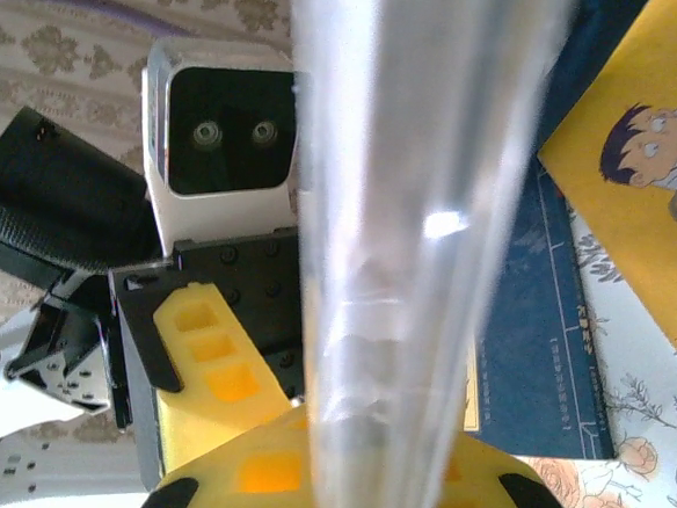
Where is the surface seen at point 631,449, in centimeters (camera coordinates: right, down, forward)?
(14.0, 9.3, 21.4)

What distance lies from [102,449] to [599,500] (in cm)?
39.3

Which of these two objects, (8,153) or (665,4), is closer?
(8,153)

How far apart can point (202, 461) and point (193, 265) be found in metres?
0.09

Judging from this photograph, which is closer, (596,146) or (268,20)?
(596,146)

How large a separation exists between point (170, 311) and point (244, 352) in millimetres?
24

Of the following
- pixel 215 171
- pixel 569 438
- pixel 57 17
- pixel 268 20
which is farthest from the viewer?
pixel 268 20

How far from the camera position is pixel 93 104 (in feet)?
2.17

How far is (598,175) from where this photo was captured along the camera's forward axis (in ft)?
0.77

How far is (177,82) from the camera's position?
0.397 ft

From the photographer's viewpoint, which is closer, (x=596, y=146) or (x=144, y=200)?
(x=144, y=200)

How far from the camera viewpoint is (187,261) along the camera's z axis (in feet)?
0.47

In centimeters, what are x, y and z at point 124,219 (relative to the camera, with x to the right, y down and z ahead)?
(-9.4, -1.5, 19.9)

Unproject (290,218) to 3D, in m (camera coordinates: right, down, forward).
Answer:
(-0.018, -0.013, 0.168)

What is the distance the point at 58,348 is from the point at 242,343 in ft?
0.59

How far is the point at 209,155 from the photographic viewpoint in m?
0.14

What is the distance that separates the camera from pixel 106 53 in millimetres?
657

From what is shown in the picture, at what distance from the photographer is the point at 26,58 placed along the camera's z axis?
0.63 m

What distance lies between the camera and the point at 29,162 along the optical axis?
0.573ft

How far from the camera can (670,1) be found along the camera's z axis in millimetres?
207

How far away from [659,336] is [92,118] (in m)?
0.72

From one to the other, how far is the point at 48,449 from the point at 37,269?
0.27 meters

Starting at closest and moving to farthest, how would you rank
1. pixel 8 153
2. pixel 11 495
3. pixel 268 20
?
1. pixel 8 153
2. pixel 11 495
3. pixel 268 20
